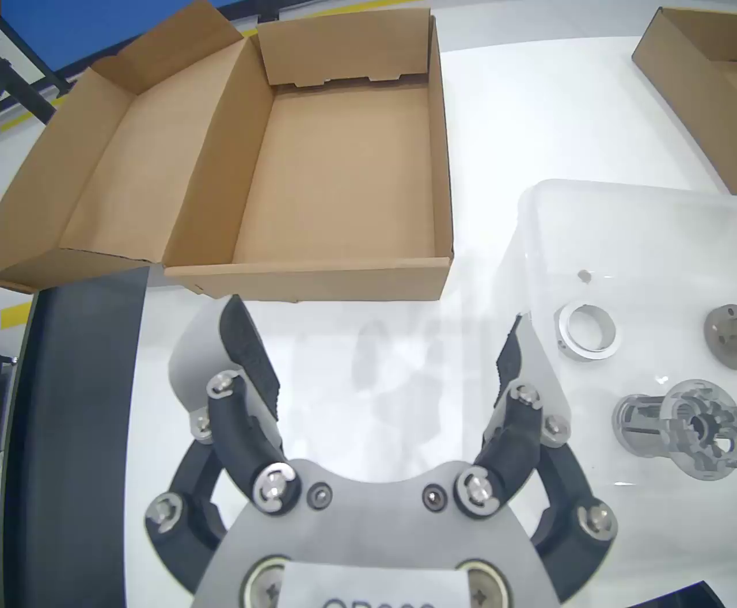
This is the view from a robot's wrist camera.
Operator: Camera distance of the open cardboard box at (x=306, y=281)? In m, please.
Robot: It's 0.208 m away.
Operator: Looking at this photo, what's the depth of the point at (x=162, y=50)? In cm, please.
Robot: 32.8 cm.
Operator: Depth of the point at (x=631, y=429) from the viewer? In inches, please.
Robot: It's about 6.9 in away.
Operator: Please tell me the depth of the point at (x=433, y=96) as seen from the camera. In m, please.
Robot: Depth: 0.287 m.
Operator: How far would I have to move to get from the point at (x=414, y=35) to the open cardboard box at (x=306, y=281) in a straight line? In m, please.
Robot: Just about 0.314 m.
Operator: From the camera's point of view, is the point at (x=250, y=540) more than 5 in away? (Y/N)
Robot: N
